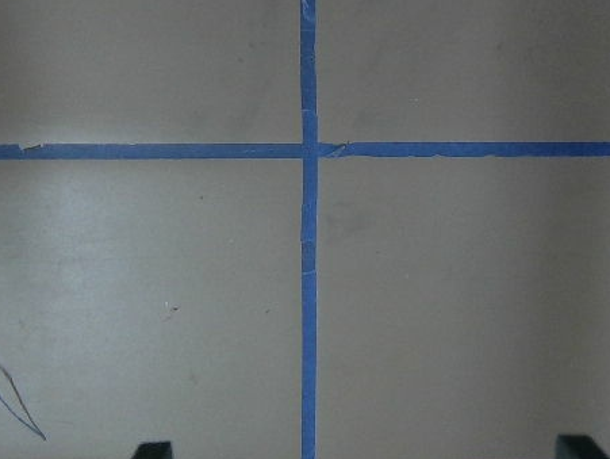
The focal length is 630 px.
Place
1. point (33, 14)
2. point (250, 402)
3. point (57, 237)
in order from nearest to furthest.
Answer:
point (33, 14)
point (57, 237)
point (250, 402)

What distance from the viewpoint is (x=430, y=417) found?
0.462 meters

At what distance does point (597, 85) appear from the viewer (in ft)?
1.364

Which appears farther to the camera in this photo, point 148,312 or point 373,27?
point 148,312

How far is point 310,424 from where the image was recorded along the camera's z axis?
461 mm

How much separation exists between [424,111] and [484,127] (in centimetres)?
4.3

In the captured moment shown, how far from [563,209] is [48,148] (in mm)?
350

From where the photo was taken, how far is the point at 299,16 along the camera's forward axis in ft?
1.319

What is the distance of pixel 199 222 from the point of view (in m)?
0.428

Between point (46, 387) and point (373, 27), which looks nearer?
point (373, 27)

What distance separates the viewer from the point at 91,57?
40.4 centimetres

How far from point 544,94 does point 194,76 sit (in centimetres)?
23.1

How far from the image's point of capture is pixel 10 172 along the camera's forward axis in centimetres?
41.8

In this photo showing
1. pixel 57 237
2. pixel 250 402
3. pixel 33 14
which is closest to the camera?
pixel 33 14

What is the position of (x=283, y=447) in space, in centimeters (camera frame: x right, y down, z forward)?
(-1.6, 16.0, 46.4)

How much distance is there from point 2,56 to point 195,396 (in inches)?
10.31

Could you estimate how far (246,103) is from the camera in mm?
412

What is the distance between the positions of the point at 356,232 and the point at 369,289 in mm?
42

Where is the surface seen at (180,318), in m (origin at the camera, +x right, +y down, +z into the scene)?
(-0.087, 0.062, 0.441)

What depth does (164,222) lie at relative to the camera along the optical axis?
427 millimetres

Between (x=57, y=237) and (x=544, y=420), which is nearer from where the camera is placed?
(x=57, y=237)

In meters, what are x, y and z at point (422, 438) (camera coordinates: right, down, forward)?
(0.087, 0.154, 0.465)

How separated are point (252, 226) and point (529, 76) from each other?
210mm
